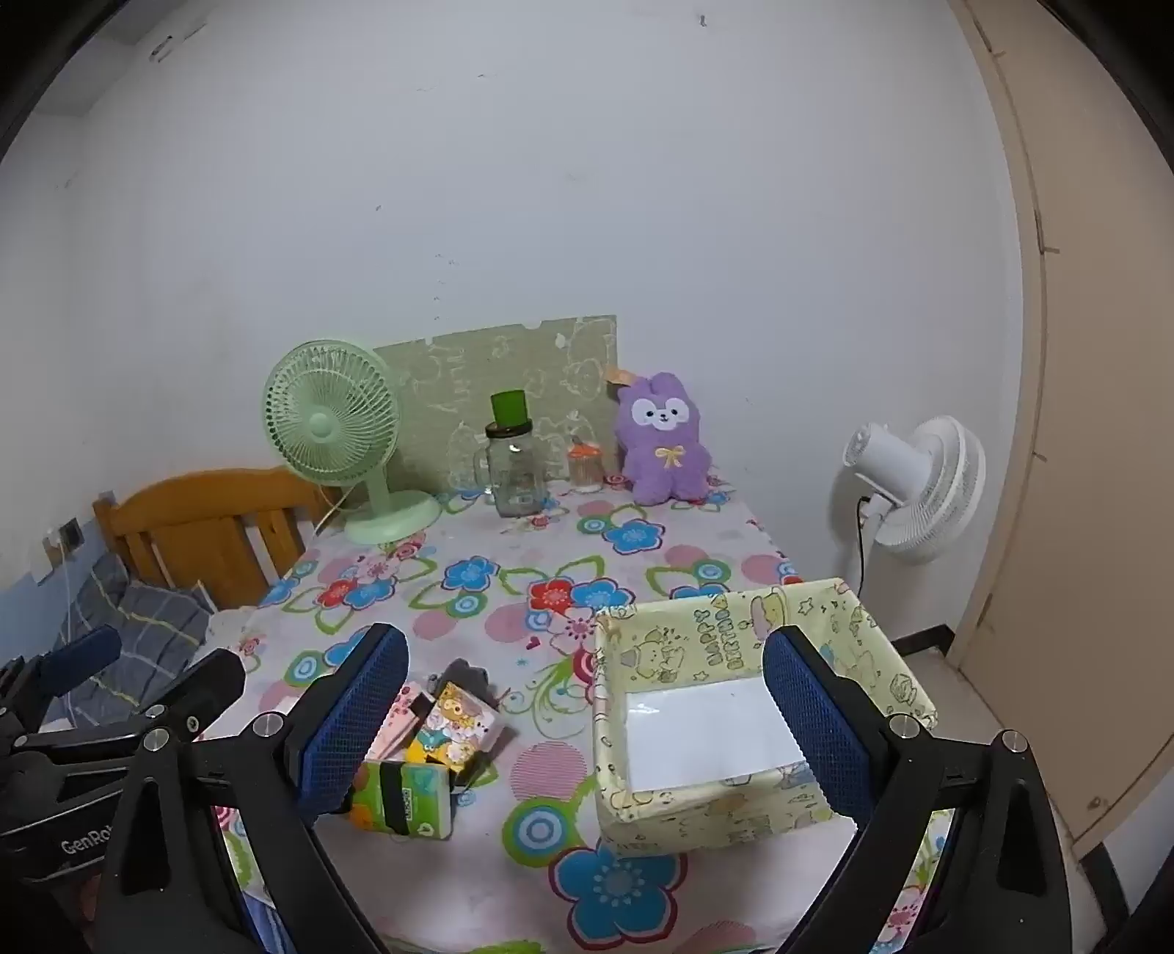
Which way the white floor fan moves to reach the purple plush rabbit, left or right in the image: left.
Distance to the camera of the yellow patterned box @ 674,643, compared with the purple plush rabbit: closer.
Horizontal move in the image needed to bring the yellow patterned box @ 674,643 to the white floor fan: right.
